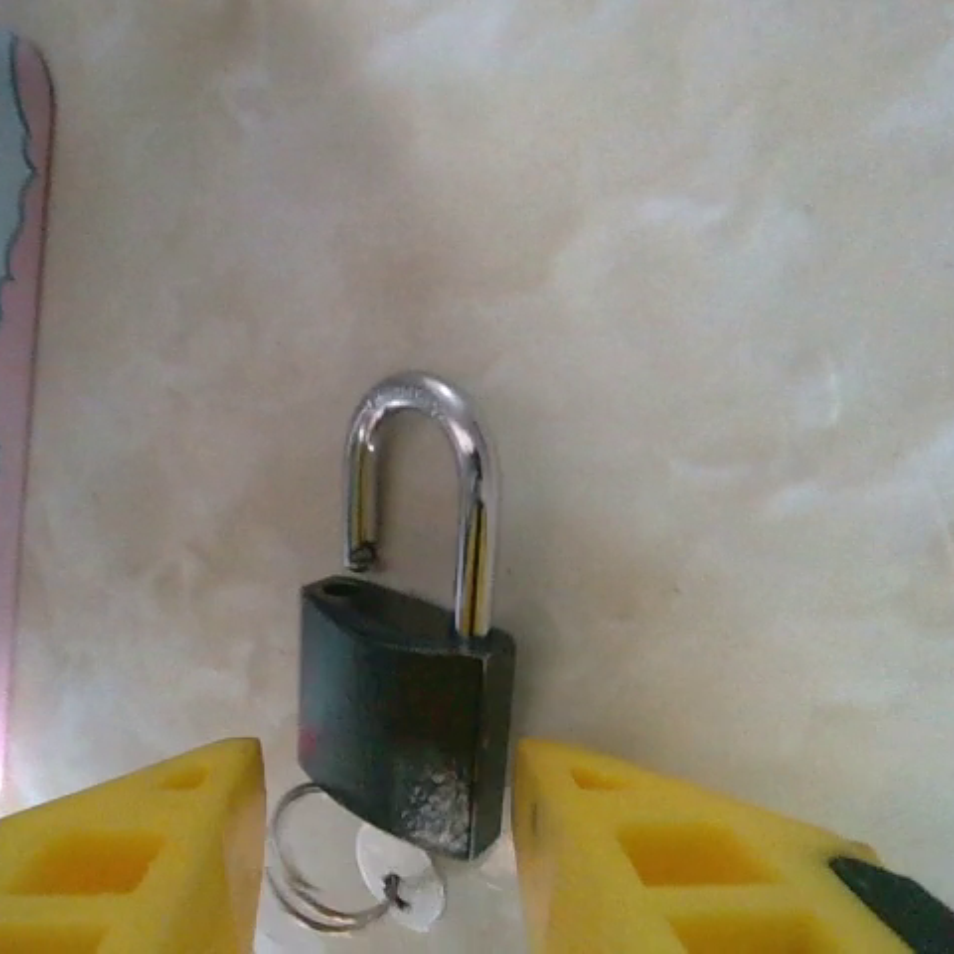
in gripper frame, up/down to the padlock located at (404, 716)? Up by 0.5 centimeters
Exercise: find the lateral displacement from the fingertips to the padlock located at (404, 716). Right by 0.2 centimeters
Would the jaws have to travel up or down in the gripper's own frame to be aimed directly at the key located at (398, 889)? Down
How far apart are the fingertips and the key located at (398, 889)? 3.8 centimeters
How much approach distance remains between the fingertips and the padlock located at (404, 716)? 0.6 centimeters
